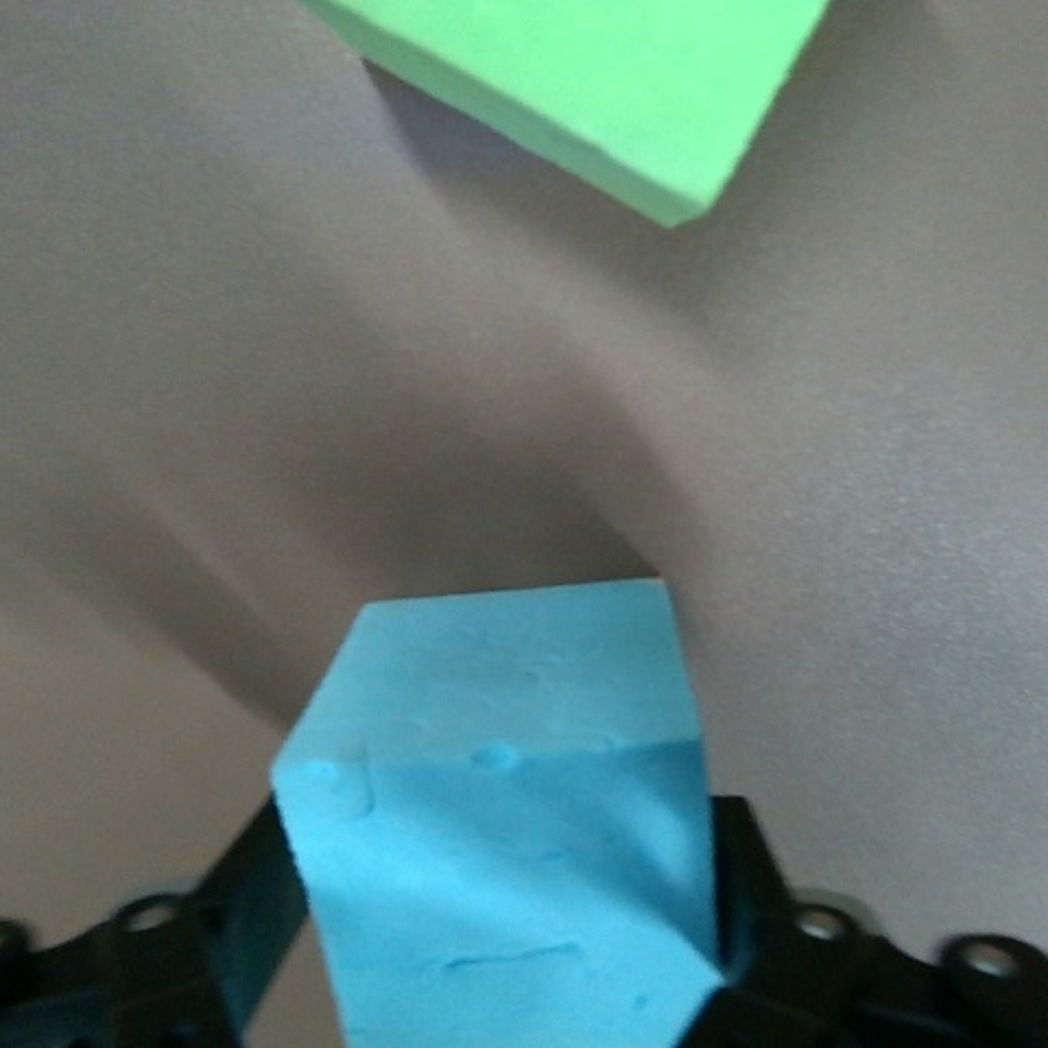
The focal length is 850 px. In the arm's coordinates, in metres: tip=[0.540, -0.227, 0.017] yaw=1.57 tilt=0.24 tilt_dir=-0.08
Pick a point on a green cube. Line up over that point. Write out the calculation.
Green cube: pixel (581, 88)
Spot straight below the gripper: (510, 853)
Offset right in the picture ≈ 0.015 m
Offset up in the picture ≈ 0.127 m
Picture right, in the arm's axes = (cos(yaw), sin(yaw)) = (cos(1.57), sin(1.57)) = (0.001, 1.000)
Picture up, in the arm's axes = (-sin(yaw), cos(yaw)) = (-1.000, 0.001)
Move = offset right × picture right + offset up × picture up = 0.015 × (0.001, 1.000) + 0.127 × (-1.000, 0.001) = (-0.127, 0.015) m
Target = tip + move = (0.540, -0.227) + (-0.127, 0.015) = (0.413, -0.212) m
Distance to move = √((-0.127)² + 0.015²) = 0.128 m
Lined up already (within 0.02 m)? 0.128 ≥ 0.02, so no
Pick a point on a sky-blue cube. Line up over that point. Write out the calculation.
Sky-blue cube: pixel (505, 819)
Spot straight below the gripper: (510, 853)
Offset right in the picture ≈ 0.003 m
Offset up in the picture ≈ 0.035 m
Picture right, in the arm's axes = (cos(yaw), sin(yaw)) = (cos(1.57), sin(1.57)) = (0.001, 1.000)
Picture up, in the arm's axes = (-sin(yaw), cos(yaw)) = (-1.000, 0.001)
Move = offset right × picture right + offset up × picture up = 0.003 × (0.001, 1.000) + 0.035 × (-1.000, 0.001) = (-0.035, 0.003) m
Target = tip + move = (0.540, -0.227) + (-0.035, 0.003) = (0.505, -0.224) m
Distance to move = √((-0.035)² + 0.003²) = 0.035 m
Lined up already (within 0.02 m)? 0.035 ≥ 0.02, so no
